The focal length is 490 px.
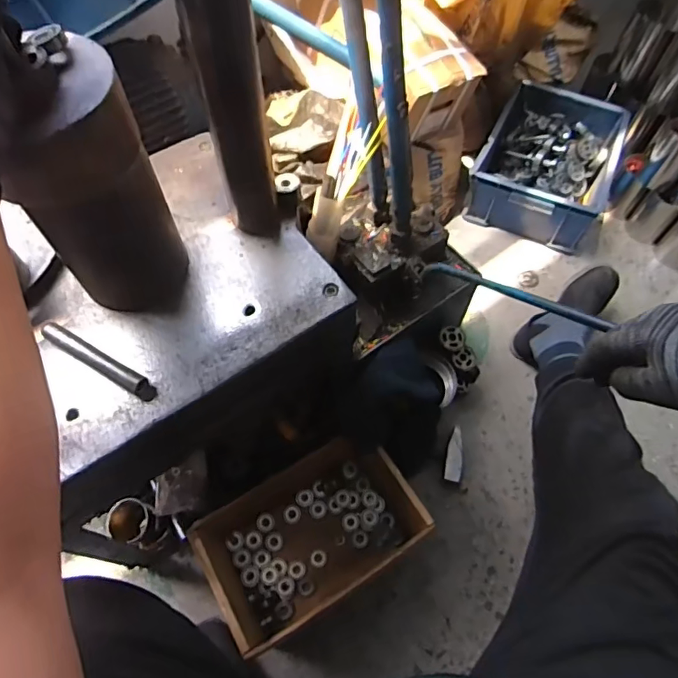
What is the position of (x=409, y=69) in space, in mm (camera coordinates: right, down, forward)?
(135, -516, 944)

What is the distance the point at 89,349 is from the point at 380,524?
1.804ft

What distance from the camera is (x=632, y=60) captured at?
1193mm

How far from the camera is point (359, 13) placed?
540mm

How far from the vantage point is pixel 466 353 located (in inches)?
35.29

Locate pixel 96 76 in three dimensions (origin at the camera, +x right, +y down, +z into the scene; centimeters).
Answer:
(-20.3, -22.0, 41.3)

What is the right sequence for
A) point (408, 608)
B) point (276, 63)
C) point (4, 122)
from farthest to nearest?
point (276, 63) → point (408, 608) → point (4, 122)

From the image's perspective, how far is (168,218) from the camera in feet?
1.905

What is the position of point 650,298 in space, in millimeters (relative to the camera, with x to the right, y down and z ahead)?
(688, -89, 1088)

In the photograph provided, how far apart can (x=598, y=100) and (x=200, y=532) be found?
53.74 inches

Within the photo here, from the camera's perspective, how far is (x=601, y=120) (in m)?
1.218

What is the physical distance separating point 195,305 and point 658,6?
1238 millimetres

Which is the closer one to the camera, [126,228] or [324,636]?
[126,228]

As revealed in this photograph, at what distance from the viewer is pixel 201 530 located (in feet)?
2.310

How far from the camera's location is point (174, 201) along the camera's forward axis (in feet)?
2.231

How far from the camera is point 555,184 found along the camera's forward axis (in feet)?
3.896

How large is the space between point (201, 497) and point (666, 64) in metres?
1.377

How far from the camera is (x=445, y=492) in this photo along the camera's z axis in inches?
36.15

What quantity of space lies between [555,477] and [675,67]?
104.1 centimetres

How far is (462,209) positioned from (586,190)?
0.301 metres

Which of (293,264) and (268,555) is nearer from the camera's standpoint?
(293,264)

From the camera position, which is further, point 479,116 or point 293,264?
point 479,116

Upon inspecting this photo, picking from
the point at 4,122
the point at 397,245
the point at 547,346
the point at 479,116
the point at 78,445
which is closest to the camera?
the point at 4,122
